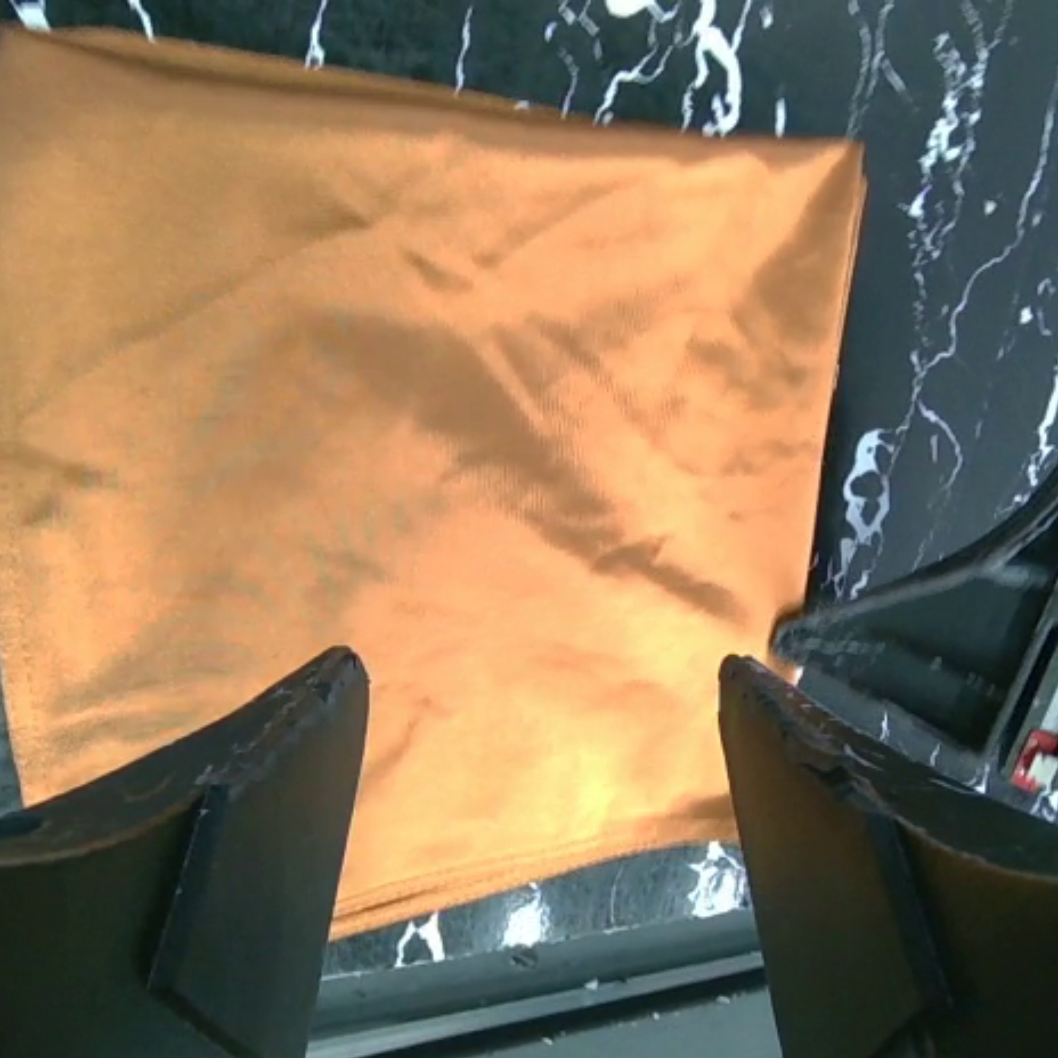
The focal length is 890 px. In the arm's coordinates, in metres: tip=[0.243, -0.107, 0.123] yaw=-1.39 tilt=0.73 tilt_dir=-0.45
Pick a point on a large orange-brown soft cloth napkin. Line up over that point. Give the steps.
Large orange-brown soft cloth napkin: pixel (427, 377)
Going straight down, the gripper lands at: (361, 516)
Gap right in the image ≈ 0.021 m
Gap up in the image ≈ 0.037 m
Image right, in the arm's axes = (cos(yaw), sin(yaw)) = (cos(-1.39), sin(-1.39)) = (0.180, -0.984)
Image up, in the arm's axes = (-sin(yaw), cos(yaw)) = (0.984, 0.180)
Move = gap right × image right + gap up × image up = 0.021 × (0.180, -0.984) + 0.037 × (0.984, 0.180) = (0.040, -0.014) m
Target = tip + move = (0.243, -0.107) + (0.040, -0.014) = (0.283, -0.121) m
Length of the move = √(0.040² + (-0.014)²) = 0.042 m
Already lined up (within 0.02 m)? 0.042 ≥ 0.02, so no
